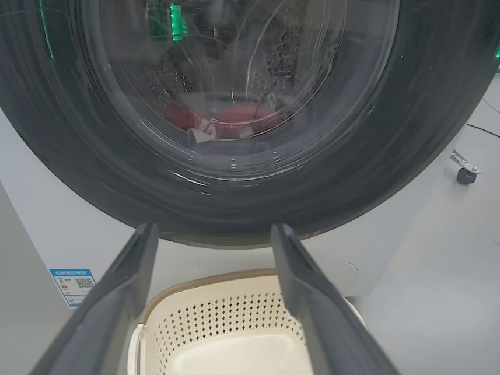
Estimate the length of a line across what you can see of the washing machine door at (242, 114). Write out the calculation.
True size ≈ 44.6 cm
Edges: (4, 114), (471, 114)
Size in pixels = 471 - 4 = 467 px
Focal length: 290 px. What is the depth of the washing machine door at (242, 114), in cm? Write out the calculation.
Depth = focal length · true size / size in pixels = 290 · 44.6 / 467 = 27.7 cm
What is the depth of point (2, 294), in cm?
53.6
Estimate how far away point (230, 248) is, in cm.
37.7
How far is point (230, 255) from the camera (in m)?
0.425
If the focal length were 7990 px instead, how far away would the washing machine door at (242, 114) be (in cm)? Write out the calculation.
Depth = focal length · true size / size in pixels = 7990 · 44.6 / 467 = 763.1 cm
